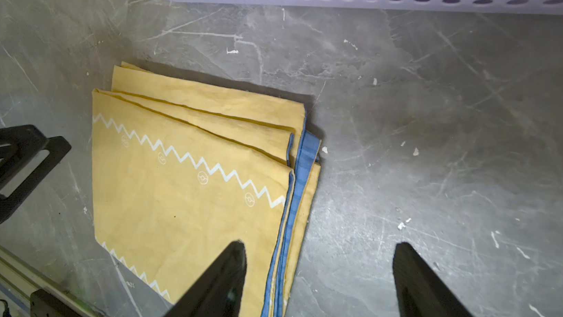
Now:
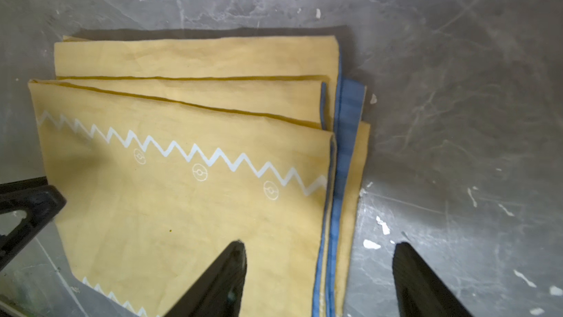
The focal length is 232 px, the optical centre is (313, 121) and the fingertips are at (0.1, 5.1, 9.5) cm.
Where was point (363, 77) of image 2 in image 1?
[408, 134]
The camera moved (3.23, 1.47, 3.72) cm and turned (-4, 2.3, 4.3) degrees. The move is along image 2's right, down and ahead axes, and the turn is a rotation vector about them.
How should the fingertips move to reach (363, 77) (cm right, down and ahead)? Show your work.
Match in image 1: (408, 134)
Lens distortion: small
Corrected for the turn = (408, 134) rotated by (4, -2.3, -4.3) degrees = (397, 111)
Disparity in x = 397 - 363 = 34 px
Pixels from centre = 397 - 313 = 84 px
Depth = (focal length * move right - pixels from centre * move ahead) / disparity = (232 * 3.23 - 84 * 3.72) / 34 = (749.36 - 312.48) / 34 = 436.88 / 34 = 12.8 cm
Right of the camera = (x - centre x) * depth / focal length = (363 - 313) * 12.8 / 232 = 2.8 cm
Down from the camera = (y - centre y) * depth / focal length = (77 - 121) * 12.8 / 232 = -2.4 cm
From the fingertips = (right, down, depth) - fingertips = (2.8, -2.4, 12.8) - (0.1, 5.1, 9.5) = (2.7, -7.5, 3.3) cm
If I closed now, would that point be between the fingertips? no
